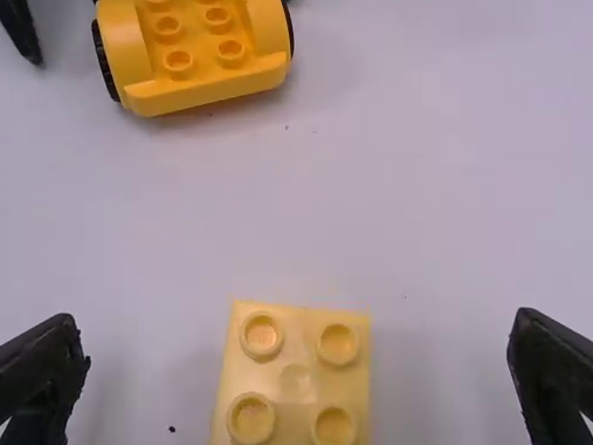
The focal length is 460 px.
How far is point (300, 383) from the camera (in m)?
0.10
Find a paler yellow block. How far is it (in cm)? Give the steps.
Location: (295, 377)
Edge pixels: (222, 373), (368, 375)
Size in the image = sqrt((368 - 222)^2 + (375 - 373)^2) = 146 px
True size ≈ 3.1 cm
Depth = focal length * true size / size in the image = 460 * 3.1 / 146 = 9.8 cm
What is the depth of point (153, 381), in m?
0.11
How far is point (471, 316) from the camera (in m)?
0.12
